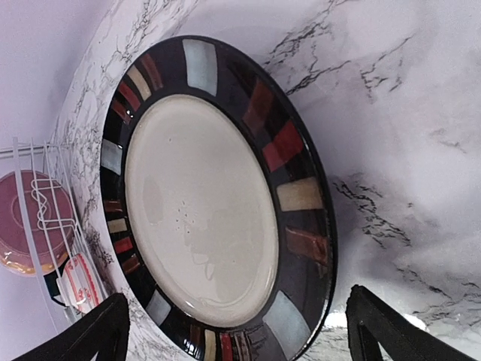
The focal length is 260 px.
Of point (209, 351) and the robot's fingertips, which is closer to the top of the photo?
The robot's fingertips.

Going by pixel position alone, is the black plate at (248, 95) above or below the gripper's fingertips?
Above.

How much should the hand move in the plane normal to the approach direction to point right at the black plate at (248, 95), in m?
Right: 0.004m, then up: 0.072m.

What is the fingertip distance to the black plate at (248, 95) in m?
0.086m.

